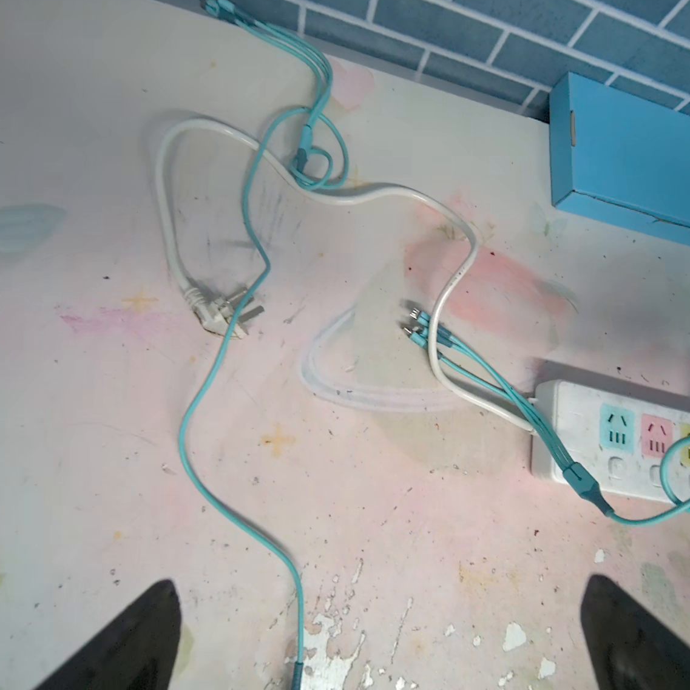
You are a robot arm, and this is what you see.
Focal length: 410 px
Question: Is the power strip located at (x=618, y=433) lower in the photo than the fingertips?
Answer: No.

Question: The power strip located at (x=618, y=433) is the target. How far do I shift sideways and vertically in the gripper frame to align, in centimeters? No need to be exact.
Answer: It's 20 cm right and 12 cm down in the gripper's frame.

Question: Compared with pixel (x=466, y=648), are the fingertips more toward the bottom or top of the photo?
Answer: The fingertips are closer to the top edge than pixel (x=466, y=648).

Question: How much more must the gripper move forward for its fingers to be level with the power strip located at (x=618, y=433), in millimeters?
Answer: 209 mm forward.

